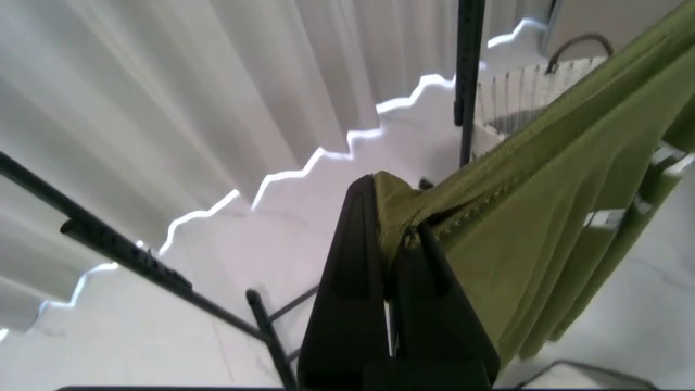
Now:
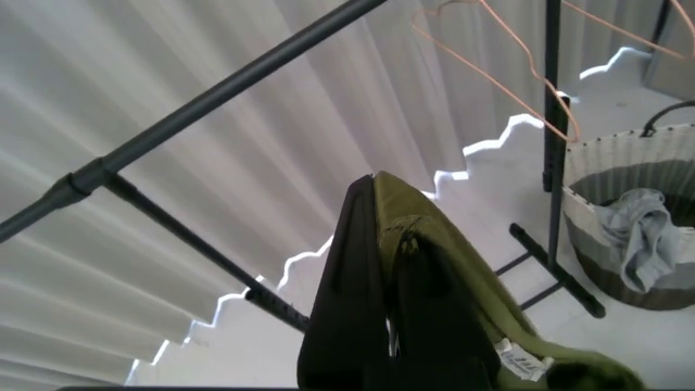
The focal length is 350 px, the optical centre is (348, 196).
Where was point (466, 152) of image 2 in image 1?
[379, 110]
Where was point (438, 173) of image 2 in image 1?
[351, 132]
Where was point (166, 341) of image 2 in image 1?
[4, 330]
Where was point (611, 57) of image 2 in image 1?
[515, 27]
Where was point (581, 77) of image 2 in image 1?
[489, 46]
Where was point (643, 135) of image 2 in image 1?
[547, 71]
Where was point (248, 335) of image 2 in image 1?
[118, 313]
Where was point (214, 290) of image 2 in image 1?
[76, 261]
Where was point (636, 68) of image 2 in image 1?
[535, 41]
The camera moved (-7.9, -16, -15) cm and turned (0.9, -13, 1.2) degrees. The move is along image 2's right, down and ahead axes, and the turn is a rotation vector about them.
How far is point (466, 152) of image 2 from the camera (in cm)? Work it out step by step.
Same point in image 1: (379, 110)
Lens distortion: small
With the camera's turn undone = (379, 110) rotated by (-0.9, 13, -1.2) degrees = (460, 110)
Shift in y = 110 − 152 = -42 px
Pixels from centre = 110 − 196 = -86 px
Depth = (focal length × move down − pixels from centre × move ahead) ÷ shift = (350 × (-16) − (-86) × (-15)) ÷ (-42) = (-5600 − 1290) ÷ (-42) = -6890 ÷ (-42) = 164.0 cm
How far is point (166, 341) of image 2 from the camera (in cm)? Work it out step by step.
Same point in image 1: (4, 330)
Lens distortion: too large to triangulate
Depth by eye ≈ 166.5 cm
